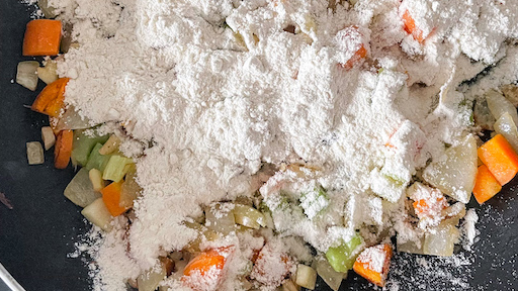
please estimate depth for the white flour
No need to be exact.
Close to 12 in.
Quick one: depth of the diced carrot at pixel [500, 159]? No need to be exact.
Maybe 12 in.
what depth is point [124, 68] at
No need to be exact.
Around 12 in.
